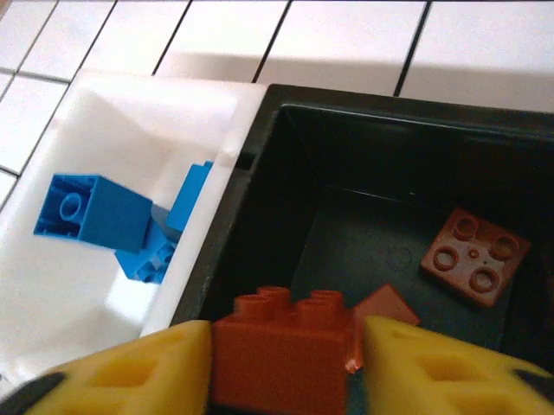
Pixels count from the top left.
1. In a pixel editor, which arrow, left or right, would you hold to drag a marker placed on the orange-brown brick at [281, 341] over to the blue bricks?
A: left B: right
A
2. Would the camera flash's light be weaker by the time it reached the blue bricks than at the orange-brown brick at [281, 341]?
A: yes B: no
A
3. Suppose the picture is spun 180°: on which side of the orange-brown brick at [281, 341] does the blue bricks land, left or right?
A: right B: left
A
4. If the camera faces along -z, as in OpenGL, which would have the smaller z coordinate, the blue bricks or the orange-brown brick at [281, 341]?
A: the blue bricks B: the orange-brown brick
A
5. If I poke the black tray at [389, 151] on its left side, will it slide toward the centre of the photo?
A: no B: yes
A
